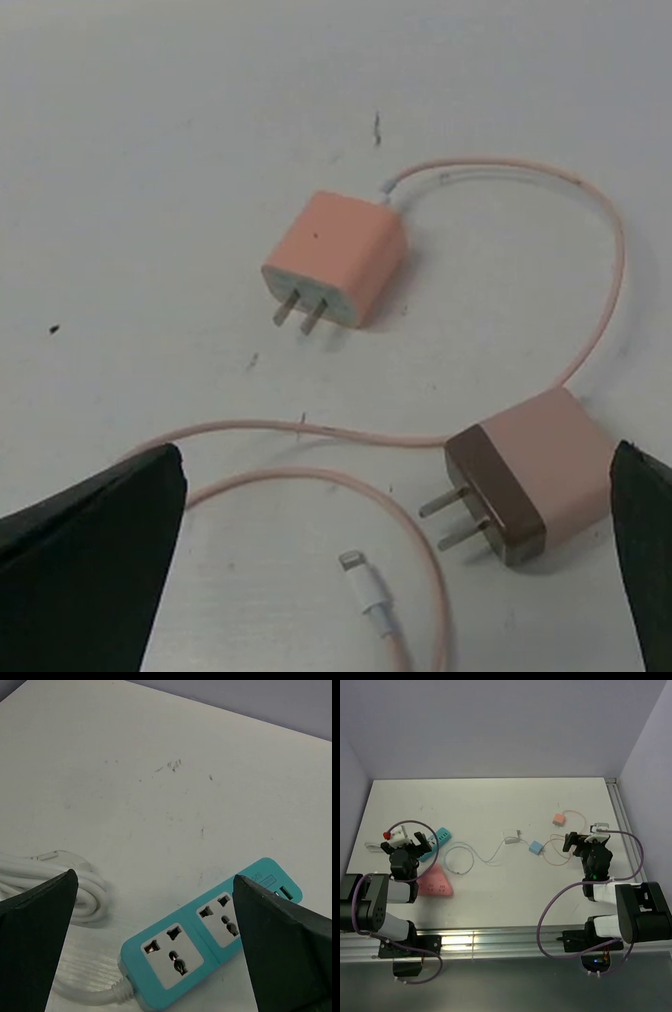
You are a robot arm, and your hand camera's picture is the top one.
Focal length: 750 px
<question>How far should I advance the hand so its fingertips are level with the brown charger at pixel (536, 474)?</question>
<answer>Around 0.039 m to go.</answer>
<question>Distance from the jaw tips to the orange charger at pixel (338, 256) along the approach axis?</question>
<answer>Roughly 0.132 m ahead of the tips.</answer>
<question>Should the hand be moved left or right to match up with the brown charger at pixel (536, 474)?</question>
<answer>Right, no doubt.</answer>
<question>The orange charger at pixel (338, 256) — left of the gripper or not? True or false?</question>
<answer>true</answer>
